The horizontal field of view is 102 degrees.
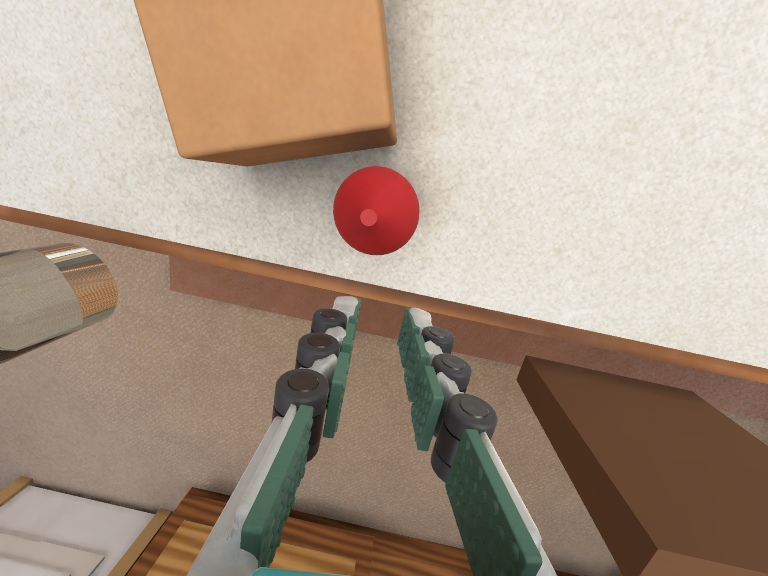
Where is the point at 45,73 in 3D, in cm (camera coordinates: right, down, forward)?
(-29.8, -18.9, 27.5)

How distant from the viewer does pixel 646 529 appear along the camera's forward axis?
0.16 meters

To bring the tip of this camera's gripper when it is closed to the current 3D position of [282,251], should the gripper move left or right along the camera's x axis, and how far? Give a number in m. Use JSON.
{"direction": "left", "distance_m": 0.098}

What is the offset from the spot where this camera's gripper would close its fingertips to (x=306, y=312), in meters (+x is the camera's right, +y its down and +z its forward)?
(-0.275, 0.063, 0.969)

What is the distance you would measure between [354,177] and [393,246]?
0.04m

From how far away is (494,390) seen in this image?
3.829 ft

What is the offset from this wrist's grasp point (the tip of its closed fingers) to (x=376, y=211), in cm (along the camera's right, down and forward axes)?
(-0.2, -6.1, 0.2)

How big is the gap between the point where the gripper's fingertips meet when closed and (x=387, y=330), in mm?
972

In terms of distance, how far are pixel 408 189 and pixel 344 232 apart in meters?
0.04

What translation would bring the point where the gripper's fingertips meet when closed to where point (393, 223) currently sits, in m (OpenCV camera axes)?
(0.007, -0.058, 0.014)

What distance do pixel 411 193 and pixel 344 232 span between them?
0.140ft

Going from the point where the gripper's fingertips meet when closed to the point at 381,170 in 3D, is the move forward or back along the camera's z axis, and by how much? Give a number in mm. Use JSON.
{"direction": "forward", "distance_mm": 20}

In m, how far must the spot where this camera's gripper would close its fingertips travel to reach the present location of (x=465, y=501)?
0.08

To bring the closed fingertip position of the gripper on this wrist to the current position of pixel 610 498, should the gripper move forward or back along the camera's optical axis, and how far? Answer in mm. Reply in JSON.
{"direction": "forward", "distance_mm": 32}

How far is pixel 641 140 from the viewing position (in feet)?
0.83

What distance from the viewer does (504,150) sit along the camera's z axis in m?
0.26

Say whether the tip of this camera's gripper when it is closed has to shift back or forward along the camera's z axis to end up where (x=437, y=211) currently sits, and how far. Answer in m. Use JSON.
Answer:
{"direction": "forward", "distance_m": 0.135}

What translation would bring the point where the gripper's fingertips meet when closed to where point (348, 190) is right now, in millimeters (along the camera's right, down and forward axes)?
(-17, -76, 17)

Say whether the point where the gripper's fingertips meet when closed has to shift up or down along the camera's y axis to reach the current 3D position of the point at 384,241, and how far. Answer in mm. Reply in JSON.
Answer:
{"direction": "up", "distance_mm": 49}

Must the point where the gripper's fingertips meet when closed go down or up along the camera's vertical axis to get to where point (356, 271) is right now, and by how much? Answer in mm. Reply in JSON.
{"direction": "up", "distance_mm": 40}
